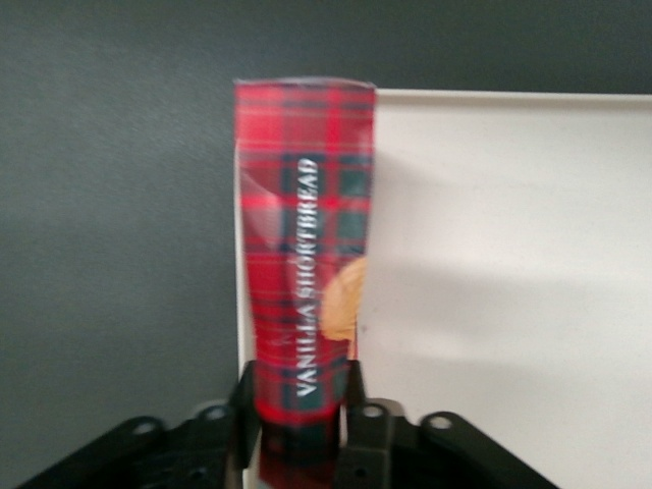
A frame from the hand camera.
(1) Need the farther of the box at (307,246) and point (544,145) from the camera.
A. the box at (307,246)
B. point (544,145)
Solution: B
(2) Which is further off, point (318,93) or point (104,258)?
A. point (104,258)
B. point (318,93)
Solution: A
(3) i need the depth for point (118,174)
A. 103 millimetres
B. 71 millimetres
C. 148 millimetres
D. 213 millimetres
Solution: D
